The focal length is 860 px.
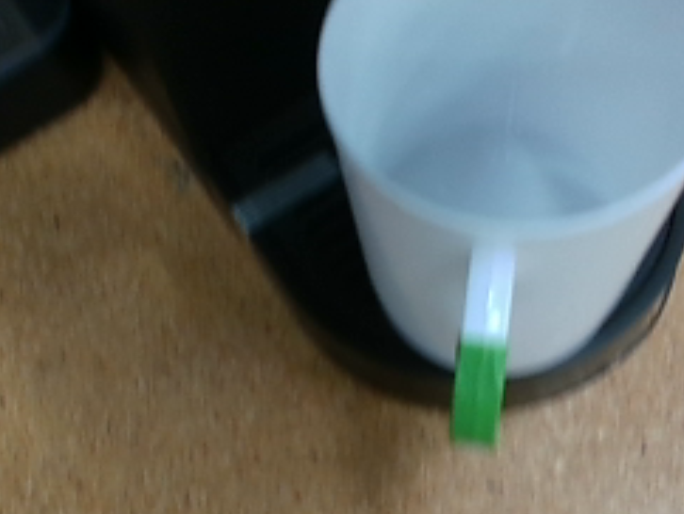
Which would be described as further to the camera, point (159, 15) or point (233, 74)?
point (233, 74)

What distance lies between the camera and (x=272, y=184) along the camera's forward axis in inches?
9.80

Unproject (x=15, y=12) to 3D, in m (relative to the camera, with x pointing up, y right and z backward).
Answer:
(0.076, -0.101, -0.270)

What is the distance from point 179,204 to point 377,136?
0.318 feet

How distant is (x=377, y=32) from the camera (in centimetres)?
18.4

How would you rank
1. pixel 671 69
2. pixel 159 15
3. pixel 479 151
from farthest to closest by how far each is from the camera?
1. pixel 479 151
2. pixel 159 15
3. pixel 671 69

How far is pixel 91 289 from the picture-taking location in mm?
274

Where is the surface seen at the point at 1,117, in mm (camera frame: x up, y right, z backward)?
(46, -112, -287)

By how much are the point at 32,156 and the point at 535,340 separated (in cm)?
19.0

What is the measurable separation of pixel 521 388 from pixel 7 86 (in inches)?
7.34

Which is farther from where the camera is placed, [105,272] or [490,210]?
[105,272]

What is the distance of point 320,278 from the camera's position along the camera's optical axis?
235mm

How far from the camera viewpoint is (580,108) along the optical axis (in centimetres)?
20.8

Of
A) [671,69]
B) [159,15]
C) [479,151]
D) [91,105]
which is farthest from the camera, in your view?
[91,105]

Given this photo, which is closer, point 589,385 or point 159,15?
point 159,15

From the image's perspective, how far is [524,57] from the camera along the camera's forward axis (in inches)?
8.04

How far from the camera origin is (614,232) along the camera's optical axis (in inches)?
5.84

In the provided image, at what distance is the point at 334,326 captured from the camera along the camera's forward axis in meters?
0.229

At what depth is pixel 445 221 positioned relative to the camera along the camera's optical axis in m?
0.145

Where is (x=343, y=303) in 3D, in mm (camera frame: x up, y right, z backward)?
(-13, 0, -231)

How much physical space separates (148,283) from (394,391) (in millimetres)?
88

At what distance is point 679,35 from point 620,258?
0.144 feet
